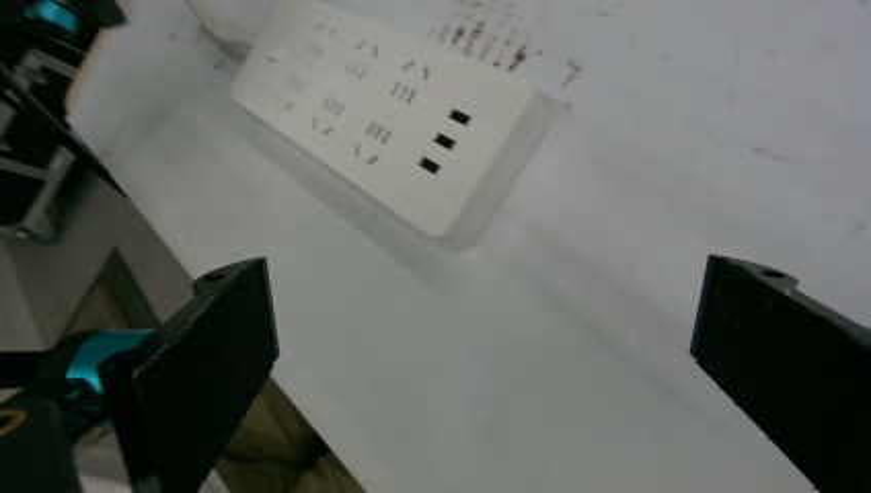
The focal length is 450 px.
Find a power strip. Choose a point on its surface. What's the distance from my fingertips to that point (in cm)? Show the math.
Where the fingertips would meet: pixel (470, 272), depth ≈ 11.2 cm
Power strip: pixel (422, 122), depth ≈ 23.0 cm
Ahead = object depth - fingertip depth = 23.0 - 11.2 = 11.8 cm
Right of the fingertips ≈ -1.5 cm
Down from the fingertips ≈ -7.0 cm
Distance = √(ahead² + right² + down²) = √(11.8² + (-1.5)² + (-7.0)²) = 13.8 cm
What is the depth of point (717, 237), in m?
0.183
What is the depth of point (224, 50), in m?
0.381
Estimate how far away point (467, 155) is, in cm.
21.3
